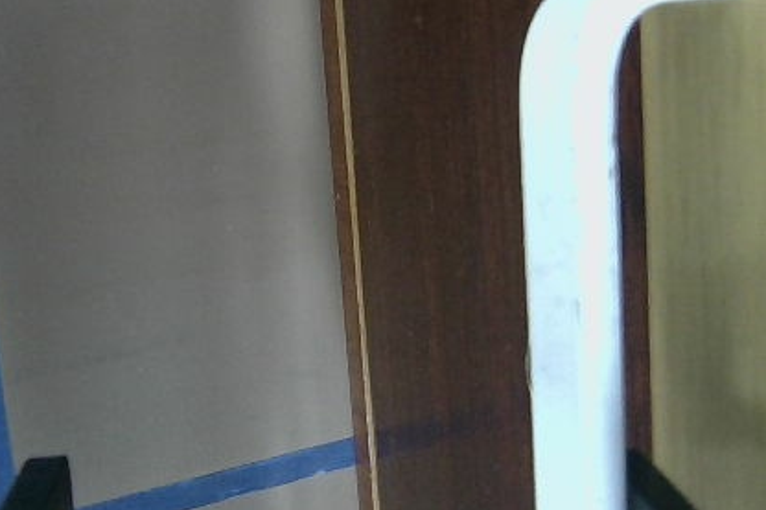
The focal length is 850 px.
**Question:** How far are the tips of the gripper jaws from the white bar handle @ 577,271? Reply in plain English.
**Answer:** From the end effector fingertips to the white bar handle @ 577,271 it is 2.7 in.

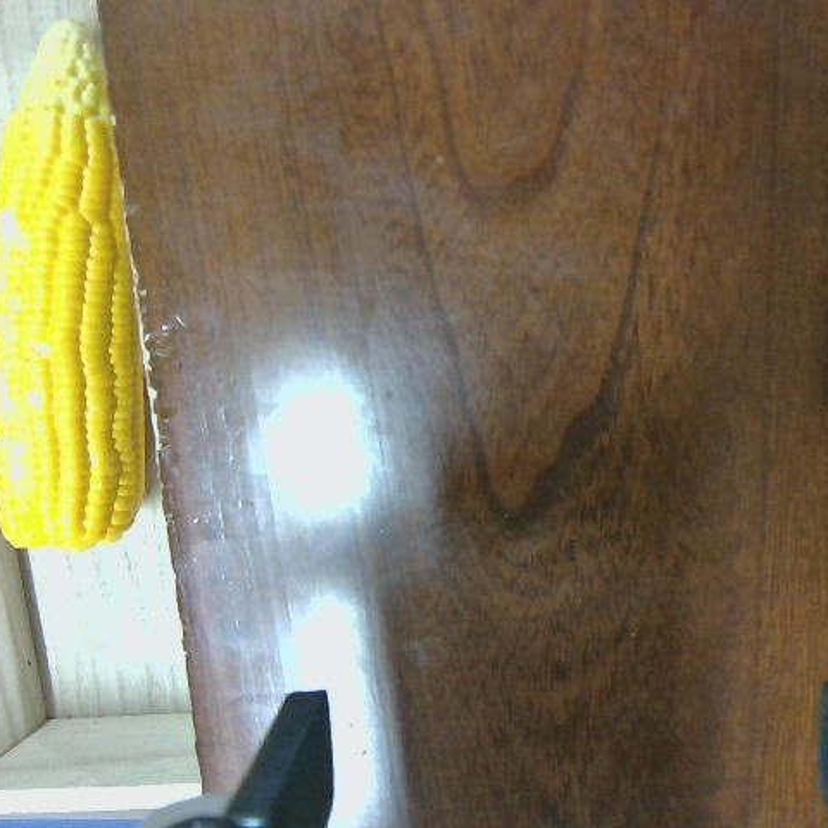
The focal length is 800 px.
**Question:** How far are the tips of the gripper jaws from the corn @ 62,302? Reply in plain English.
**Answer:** From the end effector fingertips to the corn @ 62,302 it is 8.4 in.

